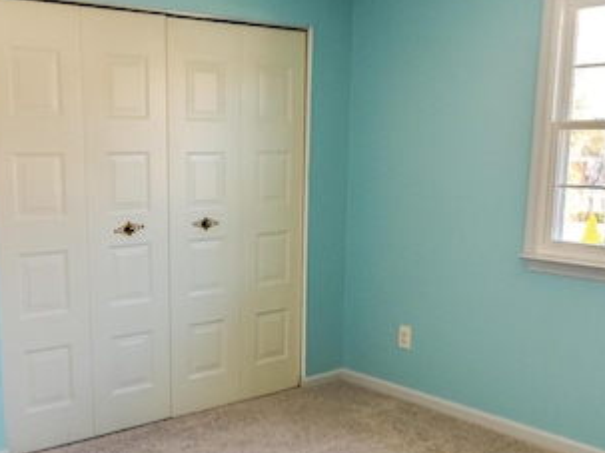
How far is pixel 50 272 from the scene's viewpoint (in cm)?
314

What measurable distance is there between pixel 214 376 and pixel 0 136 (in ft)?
5.36

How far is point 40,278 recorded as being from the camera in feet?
10.2

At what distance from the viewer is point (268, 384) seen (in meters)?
4.06

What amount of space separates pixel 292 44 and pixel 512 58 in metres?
1.11

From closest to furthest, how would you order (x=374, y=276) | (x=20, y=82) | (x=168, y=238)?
(x=20, y=82), (x=168, y=238), (x=374, y=276)

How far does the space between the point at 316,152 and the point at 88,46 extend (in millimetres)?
1418

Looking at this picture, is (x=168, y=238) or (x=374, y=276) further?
(x=374, y=276)

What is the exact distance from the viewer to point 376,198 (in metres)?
4.14

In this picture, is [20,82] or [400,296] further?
[400,296]

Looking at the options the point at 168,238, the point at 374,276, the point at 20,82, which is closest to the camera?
the point at 20,82

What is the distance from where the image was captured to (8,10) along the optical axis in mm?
2940

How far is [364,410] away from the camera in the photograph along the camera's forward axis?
386 centimetres

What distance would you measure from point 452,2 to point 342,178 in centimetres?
107

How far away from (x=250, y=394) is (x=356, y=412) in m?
0.58

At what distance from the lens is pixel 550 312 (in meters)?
3.45

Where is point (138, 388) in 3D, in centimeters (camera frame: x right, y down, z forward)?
(-80, 79, 348)

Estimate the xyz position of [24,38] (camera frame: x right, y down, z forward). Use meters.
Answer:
(-1.14, -0.77, 3.00)

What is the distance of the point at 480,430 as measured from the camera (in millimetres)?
3638

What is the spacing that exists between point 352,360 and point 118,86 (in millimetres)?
2089

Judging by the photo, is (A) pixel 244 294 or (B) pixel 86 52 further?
(A) pixel 244 294

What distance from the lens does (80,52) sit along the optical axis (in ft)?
10.4

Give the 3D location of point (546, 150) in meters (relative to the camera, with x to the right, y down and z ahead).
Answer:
(1.06, -0.32, 3.41)
